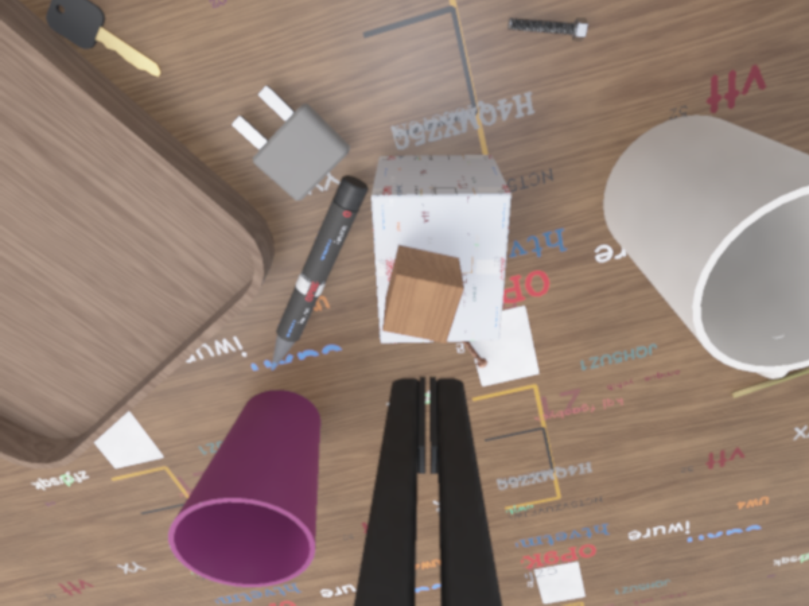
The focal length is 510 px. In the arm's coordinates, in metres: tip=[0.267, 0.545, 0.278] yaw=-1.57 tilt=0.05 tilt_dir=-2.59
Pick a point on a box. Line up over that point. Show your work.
Box: at (450, 225)
Going straight down, the gripper lands at: (418, 145)
Offset right in the image ≈ 0.015 m
Offset up in the image ≈ -0.020 m
Image right, in the arm's axes = (cos(yaw), sin(yaw)) = (cos(-1.57), sin(-1.57)) = (0.001, -1.000)
Image up, in the arm's axes = (-sin(yaw), cos(yaw)) = (1.000, 0.001)
Move = offset right * image right + offset up * image up = 0.015 * (0.001, -1.000) + (-0.020) * (1.000, 0.001) = (-0.020, -0.015) m
Target = tip + move = (0.267, 0.545) + (-0.020, -0.015) = (0.247, 0.530) m
Distance to move = sqrt((-0.020)^2 + (-0.015)^2) = 0.025 m
Lined up already (within 0.02 m)? 0.025 >= 0.02, so no
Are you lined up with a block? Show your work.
Block: at (423, 294)
Going straight down, the gripper lands at: (418, 145)
Offset right in the image ≈ 0.001 m
Offset up in the image ≈ -0.040 m
Image right, in the arm's axes = (cos(yaw), sin(yaw)) = (cos(-1.57), sin(-1.57)) = (0.001, -1.000)
Image up, in the arm's axes = (-sin(yaw), cos(yaw)) = (1.000, 0.001)
Move = offset right * image right + offset up * image up = 0.001 * (0.001, -1.000) + (-0.040) * (1.000, 0.001) = (-0.040, -0.001) m
Target = tip + move = (0.267, 0.545) + (-0.040, -0.001) = (0.227, 0.544) m
Distance to move = sqrt((-0.040)^2 + (-0.001)^2) = 0.040 m
Lined up (within 0.02 m)? 0.040 >= 0.02, so no
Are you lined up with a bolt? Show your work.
Bolt: at (551, 27)
Going straight down, the gripper lands at: (418, 145)
Offset right in the image ≈ 0.067 m
Offset up in the image ≈ 0.060 m
Image right, in the arm's axes = (cos(yaw), sin(yaw)) = (cos(-1.57), sin(-1.57)) = (0.001, -1.000)
Image up, in the arm's axes = (-sin(yaw), cos(yaw)) = (1.000, 0.001)
Move = offset right * image right + offset up * image up = 0.067 * (0.001, -1.000) + 0.060 * (1.000, 0.001) = (0.060, -0.067) m
Target = tip + move = (0.267, 0.545) + (0.060, -0.067) = (0.327, 0.478) m
Distance to move = sqrt(0.060^2 + (-0.067)^2) = 0.090 m
Lined up (within 0.02 m)? 0.090 >= 0.02, so no
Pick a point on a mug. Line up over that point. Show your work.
Mug: at (770, 267)
Going straight down, the gripper lands at: (418, 145)
Offset right in the image ≈ 0.188 m
Offset up in the image ≈ -0.053 m
Image right, in the arm's axes = (cos(yaw), sin(yaw)) = (cos(-1.57), sin(-1.57)) = (0.001, -1.000)
Image up, in the arm's axes = (-sin(yaw), cos(yaw)) = (1.000, 0.001)
Move = offset right * image right + offset up * image up = 0.188 * (0.001, -1.000) + (-0.053) * (1.000, 0.001) = (-0.053, -0.188) m
Target = tip + move = (0.267, 0.545) + (-0.053, -0.188) = (0.214, 0.357) m
Distance to move = sqrt((-0.053)^2 + (-0.188)^2) = 0.195 m
Lined up already (within 0.02 m)? 0.195 >= 0.02, so no
